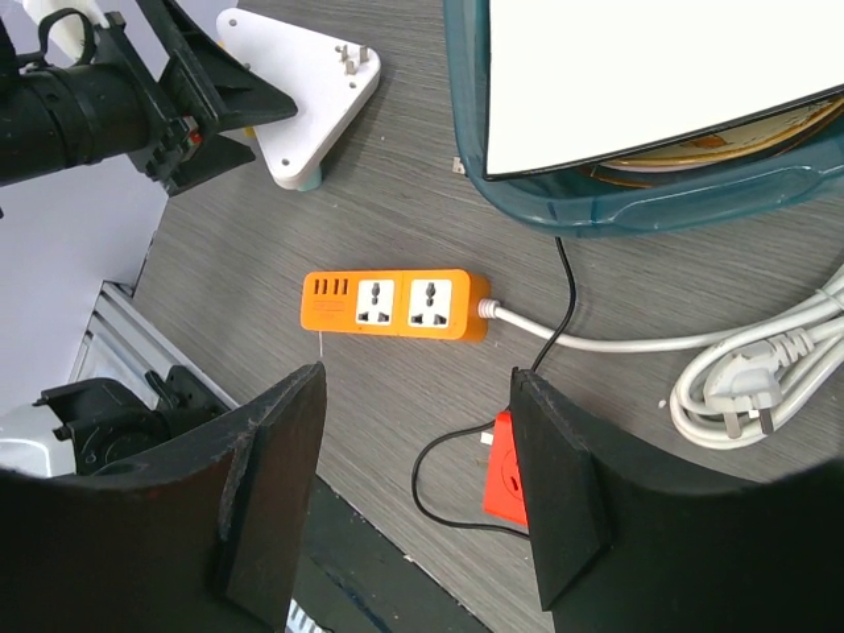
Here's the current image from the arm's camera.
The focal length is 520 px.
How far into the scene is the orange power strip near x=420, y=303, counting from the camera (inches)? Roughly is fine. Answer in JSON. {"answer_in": 15}
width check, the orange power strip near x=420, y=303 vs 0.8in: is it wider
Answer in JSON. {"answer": true}
